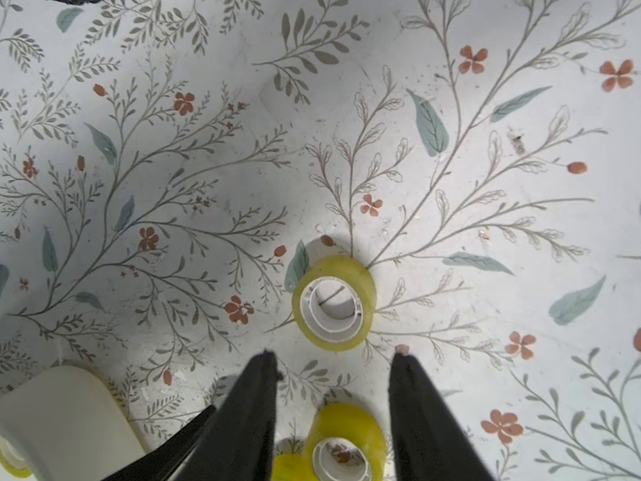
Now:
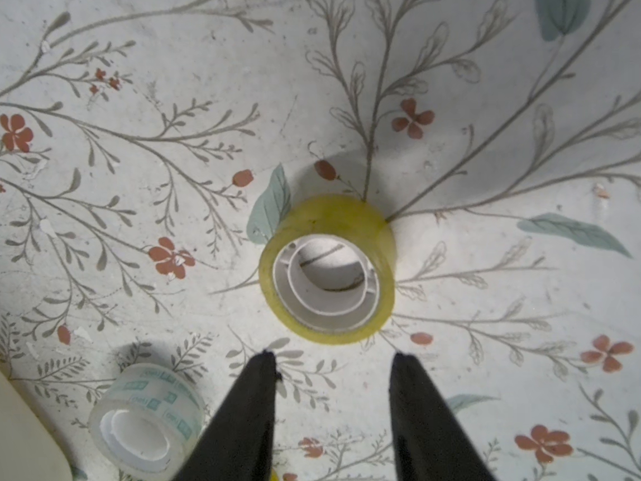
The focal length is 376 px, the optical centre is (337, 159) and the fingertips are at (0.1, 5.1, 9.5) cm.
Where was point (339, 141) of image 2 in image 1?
[332, 222]
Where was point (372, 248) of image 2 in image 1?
[356, 283]
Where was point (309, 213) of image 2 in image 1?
[319, 266]
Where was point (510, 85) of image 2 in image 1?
[419, 181]
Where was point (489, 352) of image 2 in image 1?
[447, 353]
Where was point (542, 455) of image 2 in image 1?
[503, 436]
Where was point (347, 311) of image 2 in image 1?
[347, 327]
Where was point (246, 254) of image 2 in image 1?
[285, 301]
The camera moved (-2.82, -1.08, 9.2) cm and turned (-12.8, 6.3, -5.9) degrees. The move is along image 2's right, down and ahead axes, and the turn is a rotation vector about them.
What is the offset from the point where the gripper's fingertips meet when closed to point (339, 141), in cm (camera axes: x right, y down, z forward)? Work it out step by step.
Match in image 1: (332, 222)
Lens distortion: small
With the camera's turn undone = (332, 222) rotated by (12.8, -6.3, 5.9) degrees = (289, 135)
Disparity in x = 289 − 339 = -50 px
Pixels from centre = 289 − 337 = -48 px
Depth = (focal length × move right − pixels from centre × move ahead) ÷ disparity = (376 × (-2.82) − (-48) × 9.2) ÷ (-50) = (-1060.32 − (-441.6)) ÷ (-50) = -618.72 ÷ (-50) = 12.4 cm
Right of the camera = (x − centre x) × depth ÷ focal length = (339 − 337) × 12.4 ÷ 376 = 0.1 cm
Down from the camera = (y − centre y) × depth ÷ focal length = (141 − 159) × 12.4 ÷ 376 = -0.6 cm
From the fingertips = (right, down, depth) − fingertips = (0.1, -0.6, 12.4) − (0.1, 5.1, 9.5) = (0.0, -5.7, 2.9) cm
Between the fingers? no
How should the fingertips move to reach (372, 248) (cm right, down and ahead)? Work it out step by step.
Match in image 1: (356, 283)
Lens distortion: small
With the camera's turn undone = (356, 283) rotated by (12.8, -6.3, 5.9) degrees = (307, 194)
Disparity in x = 307 − 372 = -65 px
Pixels from centre = 307 − 337 = -30 px
Depth = (focal length × move right − pixels from centre × move ahead) ÷ disparity = (376 × (-2.82) − (-30) × 9.2) ÷ (-65) = (-1060.32 − (-276)) ÷ (-65) = -784.32 ÷ (-65) = 12.1 cm
Right of the camera ≈ 1.1 cm
Down from the camera ≈ 2.7 cm
From the fingertips = (right, down, depth) − fingertips = (1.1, 2.7, 12.1) − (0.1, 5.1, 9.5) = (1.0, -2.4, 2.6) cm
Between the fingers? no
